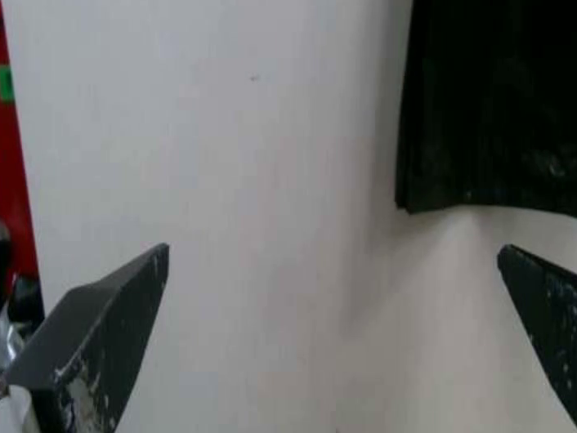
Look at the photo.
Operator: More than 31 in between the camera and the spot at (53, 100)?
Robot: no
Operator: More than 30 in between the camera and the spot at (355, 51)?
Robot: no
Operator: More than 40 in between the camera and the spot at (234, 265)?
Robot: no
